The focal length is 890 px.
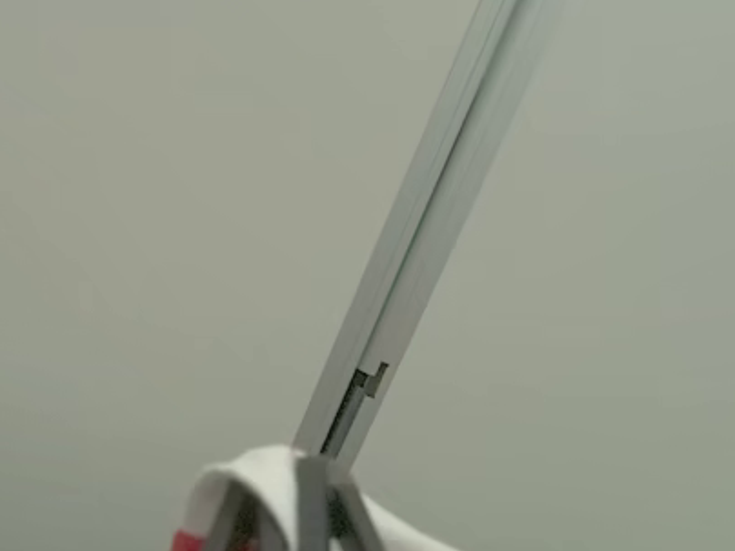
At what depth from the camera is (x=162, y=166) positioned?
0.71 metres

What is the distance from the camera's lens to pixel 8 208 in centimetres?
68.2

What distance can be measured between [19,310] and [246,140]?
22.6 centimetres

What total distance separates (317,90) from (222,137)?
0.09 meters

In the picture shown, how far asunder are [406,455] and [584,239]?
0.26 m

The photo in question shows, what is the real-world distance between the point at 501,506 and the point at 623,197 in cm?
31.9

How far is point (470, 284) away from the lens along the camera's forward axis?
0.83 metres

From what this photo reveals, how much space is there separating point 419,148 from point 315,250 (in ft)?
0.40

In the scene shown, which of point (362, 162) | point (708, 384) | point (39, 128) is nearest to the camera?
point (39, 128)

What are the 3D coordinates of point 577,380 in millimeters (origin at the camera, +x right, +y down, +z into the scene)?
(205, 104, 881)

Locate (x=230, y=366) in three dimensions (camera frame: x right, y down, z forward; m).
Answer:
(-0.118, 0.078, 0.763)

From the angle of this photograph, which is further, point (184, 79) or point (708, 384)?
point (708, 384)

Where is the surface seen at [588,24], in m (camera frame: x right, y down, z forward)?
(0.185, -0.208, 0.806)

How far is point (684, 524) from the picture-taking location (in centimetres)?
95.6

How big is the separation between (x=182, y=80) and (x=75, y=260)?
0.533 ft

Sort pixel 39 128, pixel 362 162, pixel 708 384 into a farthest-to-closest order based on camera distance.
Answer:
1. pixel 708 384
2. pixel 362 162
3. pixel 39 128

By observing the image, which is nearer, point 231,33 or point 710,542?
point 231,33

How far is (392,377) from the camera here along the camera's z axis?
0.82 m

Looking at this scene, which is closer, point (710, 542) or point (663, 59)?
point (663, 59)

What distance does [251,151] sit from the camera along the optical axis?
0.73 metres

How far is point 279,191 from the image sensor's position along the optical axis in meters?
0.75

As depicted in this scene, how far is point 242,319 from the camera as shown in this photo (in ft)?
2.49

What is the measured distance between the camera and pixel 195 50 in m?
0.71
